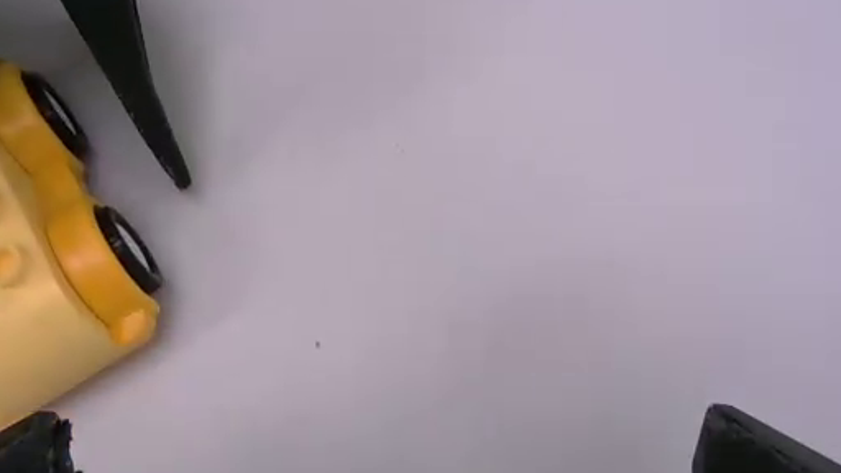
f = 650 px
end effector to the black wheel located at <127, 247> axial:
71 millimetres.
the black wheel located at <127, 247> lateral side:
Left.
